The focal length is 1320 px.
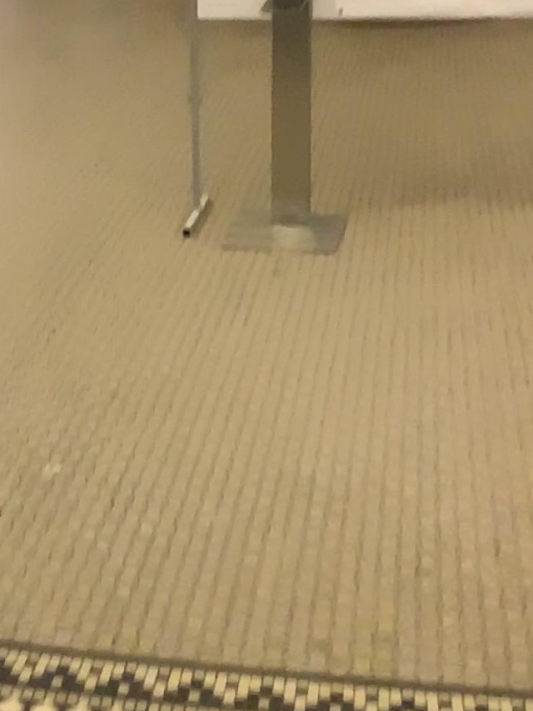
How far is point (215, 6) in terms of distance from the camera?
4.44 metres

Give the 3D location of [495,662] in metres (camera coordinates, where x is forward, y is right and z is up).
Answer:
(2.50, 0.41, -0.55)

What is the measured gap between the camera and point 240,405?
347 cm

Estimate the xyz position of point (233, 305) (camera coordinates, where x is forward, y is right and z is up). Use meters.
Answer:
(4.09, -0.10, 0.15)

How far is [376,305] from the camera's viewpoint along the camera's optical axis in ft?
13.5

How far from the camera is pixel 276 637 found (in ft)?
8.38

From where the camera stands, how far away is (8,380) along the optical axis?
3591 mm

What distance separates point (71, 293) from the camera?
415 centimetres

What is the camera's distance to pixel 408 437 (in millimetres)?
3325

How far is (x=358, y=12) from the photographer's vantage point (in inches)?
173

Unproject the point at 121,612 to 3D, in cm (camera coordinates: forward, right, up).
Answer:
(262, -28, -50)

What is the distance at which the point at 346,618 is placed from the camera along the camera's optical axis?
2.62m
